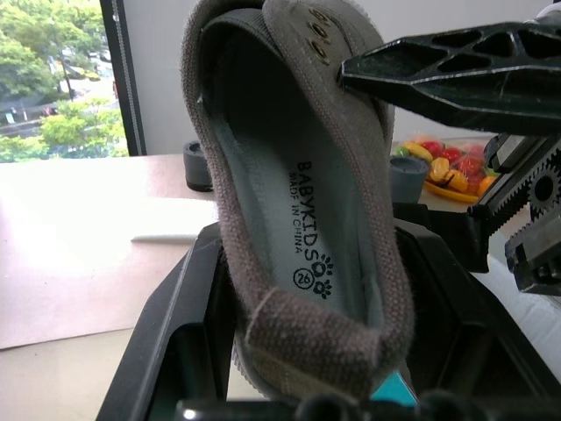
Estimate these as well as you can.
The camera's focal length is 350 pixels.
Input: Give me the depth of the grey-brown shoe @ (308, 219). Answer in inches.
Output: 4.1in
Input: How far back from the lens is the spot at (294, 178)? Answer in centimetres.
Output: 10.8cm
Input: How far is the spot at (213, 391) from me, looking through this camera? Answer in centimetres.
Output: 6.7cm
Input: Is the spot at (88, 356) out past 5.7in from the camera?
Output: yep
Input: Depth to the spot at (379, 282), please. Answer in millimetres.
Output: 66mm
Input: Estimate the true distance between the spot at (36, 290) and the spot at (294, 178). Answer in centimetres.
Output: 35.4cm
